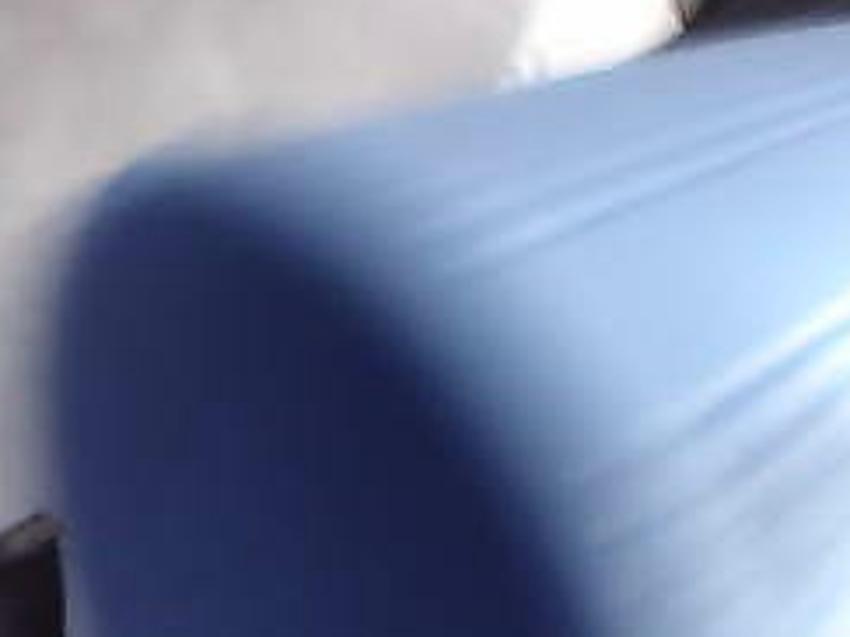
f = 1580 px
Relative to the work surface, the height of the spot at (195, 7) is 0.000 m.
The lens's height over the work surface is 0.200 m.
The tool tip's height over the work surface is 0.166 m.
